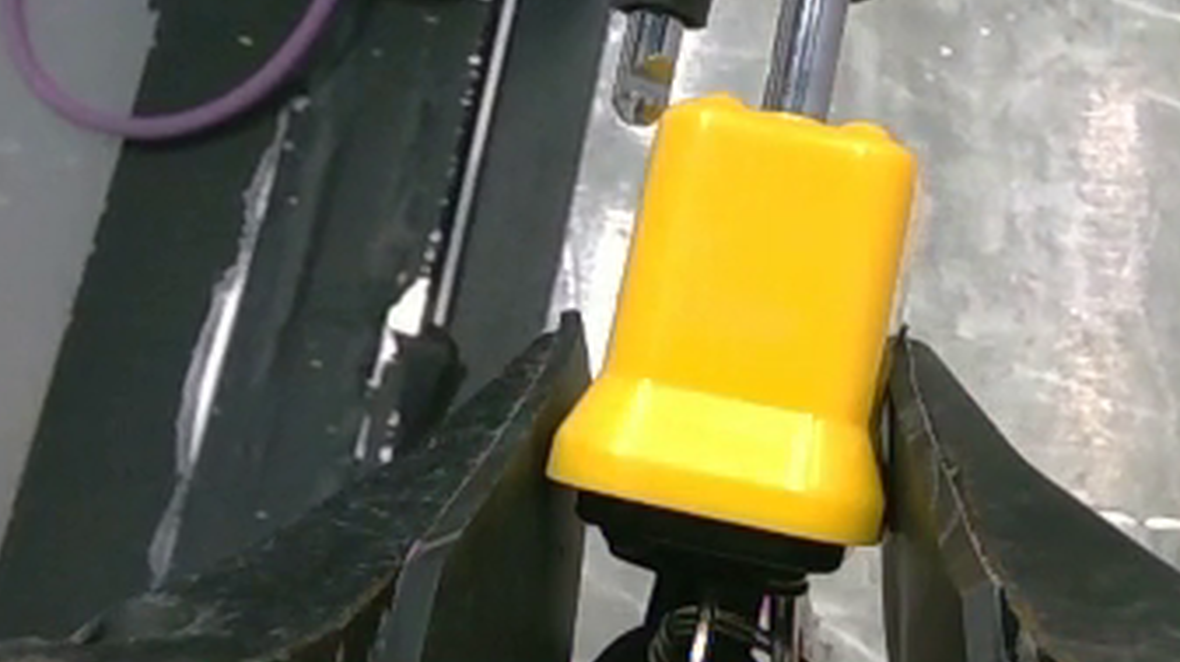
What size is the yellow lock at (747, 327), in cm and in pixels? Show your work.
True size ≈ 3.4 cm
Opposite edges: (710, 521), (790, 112)
Size in the image = √((790 - 710)² + (521 - 112)²) = 417 px
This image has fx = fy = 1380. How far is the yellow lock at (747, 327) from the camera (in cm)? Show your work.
Distance from the camera = focal length · true size / size in the image = 1380 · 3.4 / 417 = 11.3 cm
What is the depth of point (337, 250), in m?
0.458
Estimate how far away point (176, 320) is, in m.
0.450
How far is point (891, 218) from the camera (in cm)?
11.6
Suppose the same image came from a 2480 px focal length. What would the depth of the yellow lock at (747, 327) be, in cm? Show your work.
Distance from the camera = focal length · true size / size in the image = 2480 · 3.4 / 417 = 20.2 cm
